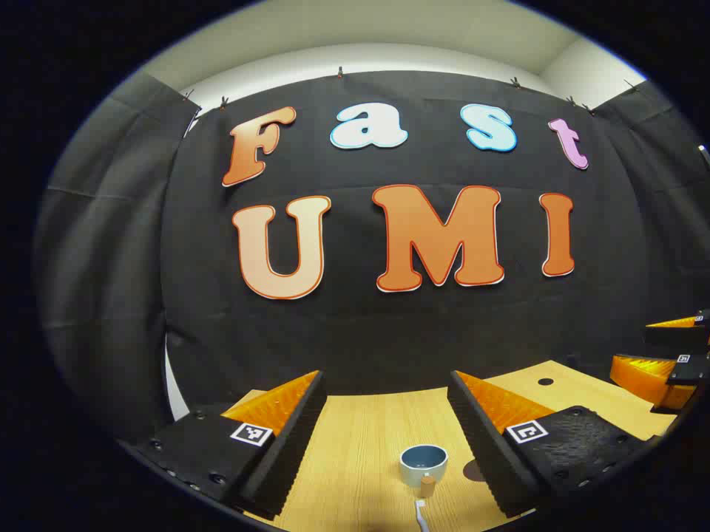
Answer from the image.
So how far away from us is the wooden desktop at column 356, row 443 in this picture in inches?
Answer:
13.9 inches
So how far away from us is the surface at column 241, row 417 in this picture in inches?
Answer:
3.1 inches
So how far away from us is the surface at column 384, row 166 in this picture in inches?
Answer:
21.0 inches
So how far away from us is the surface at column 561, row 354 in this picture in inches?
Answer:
19.6 inches
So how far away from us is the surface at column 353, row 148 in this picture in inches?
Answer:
21.2 inches
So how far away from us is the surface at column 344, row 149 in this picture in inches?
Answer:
21.3 inches
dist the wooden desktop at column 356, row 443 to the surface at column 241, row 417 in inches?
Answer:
17.1 inches
